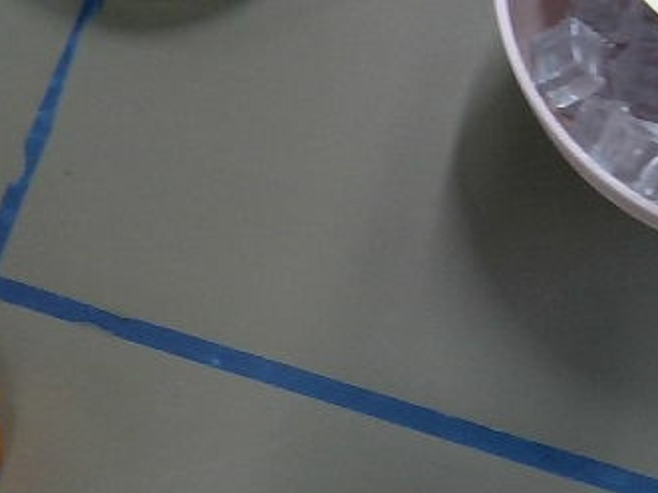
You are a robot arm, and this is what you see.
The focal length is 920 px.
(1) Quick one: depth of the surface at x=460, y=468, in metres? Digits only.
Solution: 0.361
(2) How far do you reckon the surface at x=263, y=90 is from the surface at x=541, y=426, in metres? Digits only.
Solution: 0.189
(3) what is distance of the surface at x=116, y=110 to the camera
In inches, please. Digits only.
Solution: 16.8
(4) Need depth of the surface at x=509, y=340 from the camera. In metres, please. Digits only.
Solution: 0.368
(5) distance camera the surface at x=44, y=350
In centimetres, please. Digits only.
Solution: 40.6
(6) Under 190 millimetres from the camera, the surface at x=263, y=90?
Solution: nope
